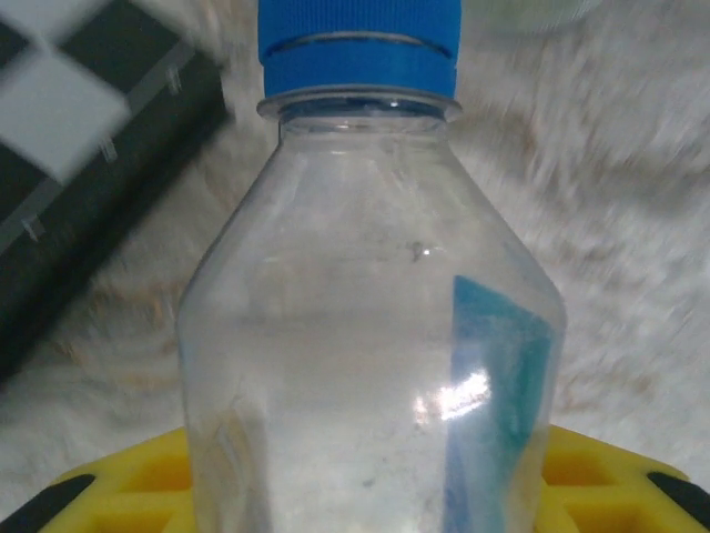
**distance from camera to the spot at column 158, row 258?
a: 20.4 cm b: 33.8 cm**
a

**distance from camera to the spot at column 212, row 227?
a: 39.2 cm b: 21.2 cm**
b

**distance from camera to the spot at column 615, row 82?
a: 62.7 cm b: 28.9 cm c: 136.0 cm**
b

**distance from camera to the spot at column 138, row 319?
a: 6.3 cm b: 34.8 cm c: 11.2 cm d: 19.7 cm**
d

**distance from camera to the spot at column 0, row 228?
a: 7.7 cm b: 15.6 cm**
b

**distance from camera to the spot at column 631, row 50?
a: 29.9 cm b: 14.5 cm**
a

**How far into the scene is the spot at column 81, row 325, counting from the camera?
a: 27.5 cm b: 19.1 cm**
b

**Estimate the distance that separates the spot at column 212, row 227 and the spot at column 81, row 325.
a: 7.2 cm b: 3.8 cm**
a

